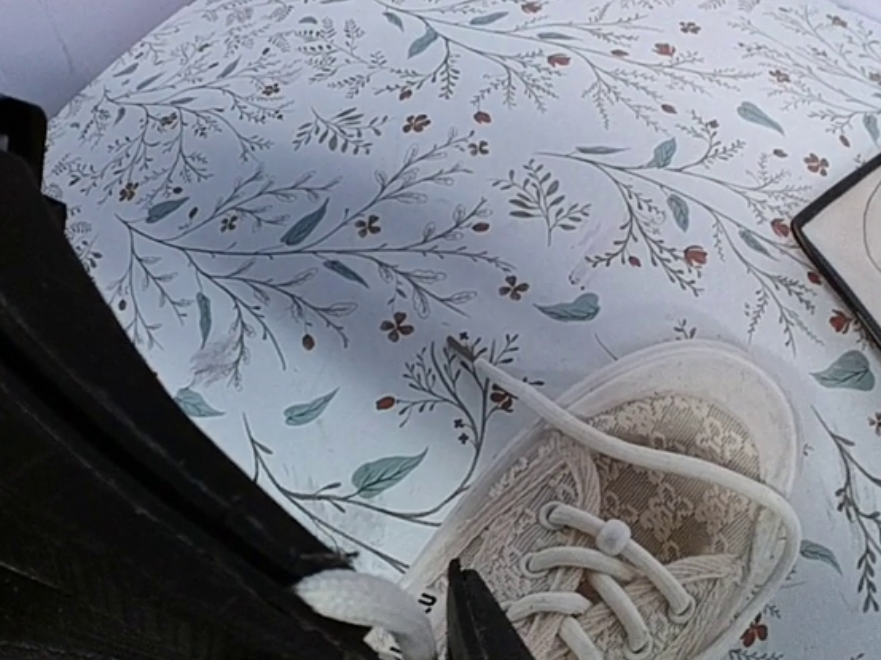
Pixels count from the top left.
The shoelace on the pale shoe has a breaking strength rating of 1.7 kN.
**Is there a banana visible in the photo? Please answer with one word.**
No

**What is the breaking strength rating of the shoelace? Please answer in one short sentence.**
The shoelace has a breaking strength rating of 1.7 kN.

**What is the lateral distance, with direction, from the gripper tips to the sneaker seen at (668, 542)? No need to be exact. Use a full sentence.**
Compared with the fingertips, the sneaker seen at (668, 542) sits off to the side by 86 millimetres to the right.

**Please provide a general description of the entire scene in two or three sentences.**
A pale lace-up shoe with a lacy floral texture rests on a white surface printed with branches, leaves and small flowers. Dark parts, apparently belonging to a gripper, occupy the left and lower edges, with a white lace near them. Part of a dark-edged object with a light face is visible at the right edge.

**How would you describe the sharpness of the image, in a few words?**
Slightly soft and somewhat grainy.

